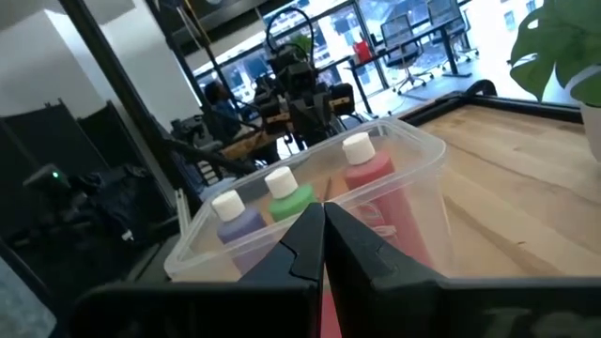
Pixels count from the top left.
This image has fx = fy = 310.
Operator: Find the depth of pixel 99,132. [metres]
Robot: 3.47
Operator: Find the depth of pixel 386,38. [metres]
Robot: 4.72
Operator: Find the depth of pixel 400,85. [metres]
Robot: 4.96
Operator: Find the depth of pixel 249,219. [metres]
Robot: 0.30
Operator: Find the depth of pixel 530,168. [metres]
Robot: 0.41
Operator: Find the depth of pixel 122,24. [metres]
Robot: 3.98
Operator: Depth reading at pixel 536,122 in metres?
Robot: 0.51
